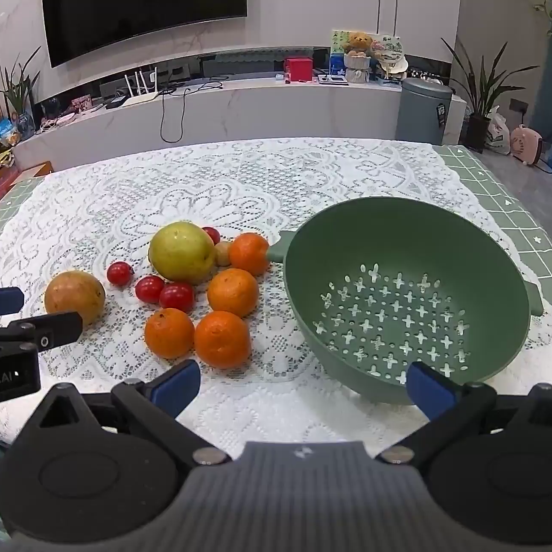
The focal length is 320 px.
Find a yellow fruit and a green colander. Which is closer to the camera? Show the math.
Yellow fruit: pixel (182, 253), depth ≈ 28.4 cm
Green colander: pixel (390, 282), depth ≈ 32.7 cm
Comparison: 28.4 < 32.7
Closer to the camera: yellow fruit
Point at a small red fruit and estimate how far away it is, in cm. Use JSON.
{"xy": [149, 287], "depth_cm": 29.0}
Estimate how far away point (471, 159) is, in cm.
56.8
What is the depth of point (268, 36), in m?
1.328
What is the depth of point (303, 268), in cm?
26.9
